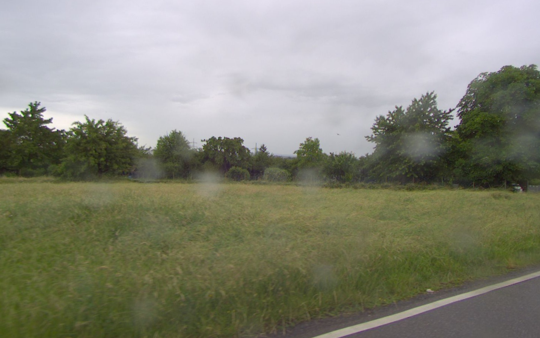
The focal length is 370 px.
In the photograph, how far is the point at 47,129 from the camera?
1665 inches

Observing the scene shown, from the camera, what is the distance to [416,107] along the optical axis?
35.4 meters

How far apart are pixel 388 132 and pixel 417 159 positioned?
11.5ft

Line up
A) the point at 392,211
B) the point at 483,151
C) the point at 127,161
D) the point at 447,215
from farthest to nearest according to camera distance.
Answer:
the point at 127,161 → the point at 483,151 → the point at 392,211 → the point at 447,215

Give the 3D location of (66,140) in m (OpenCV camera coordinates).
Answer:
(-21.23, -2.82, 37.25)

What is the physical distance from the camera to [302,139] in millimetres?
55027

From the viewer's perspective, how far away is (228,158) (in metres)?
54.0

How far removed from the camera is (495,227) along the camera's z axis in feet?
26.6

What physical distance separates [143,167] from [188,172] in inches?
258

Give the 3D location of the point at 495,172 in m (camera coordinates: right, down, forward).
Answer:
(18.51, 0.29, 31.64)

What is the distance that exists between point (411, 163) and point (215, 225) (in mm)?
30355

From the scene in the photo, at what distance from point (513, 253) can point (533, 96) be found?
97.1 ft

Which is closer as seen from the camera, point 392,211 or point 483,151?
point 392,211

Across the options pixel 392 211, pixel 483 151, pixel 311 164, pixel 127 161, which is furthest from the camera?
pixel 311 164

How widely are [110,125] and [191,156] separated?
738 inches

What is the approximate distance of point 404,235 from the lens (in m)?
6.53

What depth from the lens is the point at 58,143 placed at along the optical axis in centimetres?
4203

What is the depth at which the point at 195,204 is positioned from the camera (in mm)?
9780

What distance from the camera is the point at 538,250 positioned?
24.0 feet

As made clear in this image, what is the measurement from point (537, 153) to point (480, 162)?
4.10 meters

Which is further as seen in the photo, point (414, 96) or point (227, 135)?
point (227, 135)

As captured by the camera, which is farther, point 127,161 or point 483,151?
point 127,161

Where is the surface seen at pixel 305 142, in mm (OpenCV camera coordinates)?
(5043, -3692, 54731)
